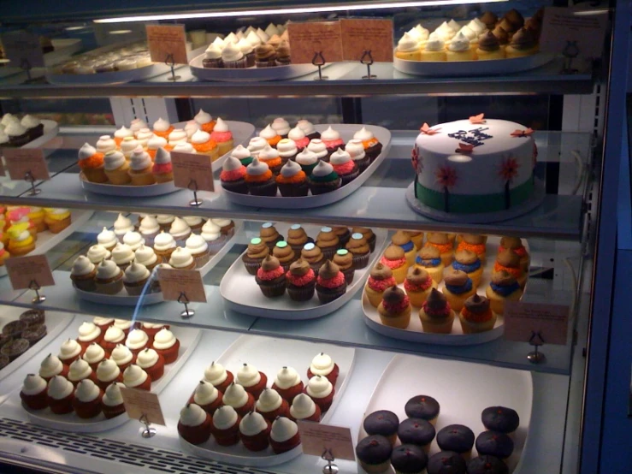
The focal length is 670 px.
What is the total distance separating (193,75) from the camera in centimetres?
225

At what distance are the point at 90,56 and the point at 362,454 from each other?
1721 mm

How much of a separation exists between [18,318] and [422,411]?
2.18 metres

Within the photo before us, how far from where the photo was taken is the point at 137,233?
306cm

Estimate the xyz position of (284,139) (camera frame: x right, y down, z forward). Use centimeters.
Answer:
(-12, -38, 262)

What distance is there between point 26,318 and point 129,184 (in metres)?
1.28

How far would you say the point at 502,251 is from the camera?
7.95 feet

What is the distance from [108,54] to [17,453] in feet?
5.28

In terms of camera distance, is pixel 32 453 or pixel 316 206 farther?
pixel 32 453

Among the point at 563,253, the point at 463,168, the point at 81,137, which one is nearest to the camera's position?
the point at 463,168

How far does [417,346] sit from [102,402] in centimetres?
139

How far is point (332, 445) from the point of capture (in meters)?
2.32

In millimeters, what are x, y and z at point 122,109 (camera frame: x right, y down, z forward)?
(-894, -588, 3094)

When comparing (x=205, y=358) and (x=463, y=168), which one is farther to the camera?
(x=205, y=358)

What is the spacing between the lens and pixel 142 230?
309cm

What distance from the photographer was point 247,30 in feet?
8.02

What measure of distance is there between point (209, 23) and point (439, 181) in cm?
111

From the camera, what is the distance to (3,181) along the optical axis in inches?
111

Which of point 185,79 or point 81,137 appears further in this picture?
point 81,137

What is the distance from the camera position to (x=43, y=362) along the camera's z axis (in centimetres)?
297

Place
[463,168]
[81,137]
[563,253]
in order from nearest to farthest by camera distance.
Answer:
[463,168], [563,253], [81,137]

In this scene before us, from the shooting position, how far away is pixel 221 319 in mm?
2500

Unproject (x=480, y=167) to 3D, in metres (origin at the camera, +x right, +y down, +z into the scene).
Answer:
(0.47, -0.20, 1.91)
